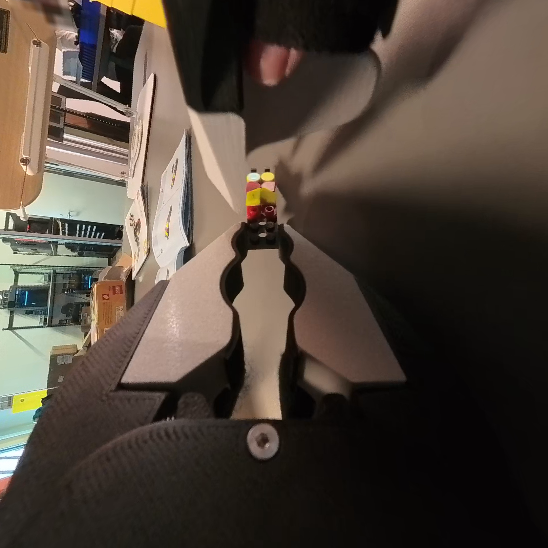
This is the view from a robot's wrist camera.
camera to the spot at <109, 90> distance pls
It's roughly 262.0 centimeters from the lens.
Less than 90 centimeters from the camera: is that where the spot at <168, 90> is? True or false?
true
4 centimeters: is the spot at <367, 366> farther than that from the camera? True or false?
true
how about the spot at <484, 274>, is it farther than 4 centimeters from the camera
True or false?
true
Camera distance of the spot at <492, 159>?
Its depth is about 7.9 centimeters.
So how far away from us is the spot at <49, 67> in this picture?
It's roughly 41.8 centimeters from the lens.
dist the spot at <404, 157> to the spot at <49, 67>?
Looks like 60.4 centimeters.
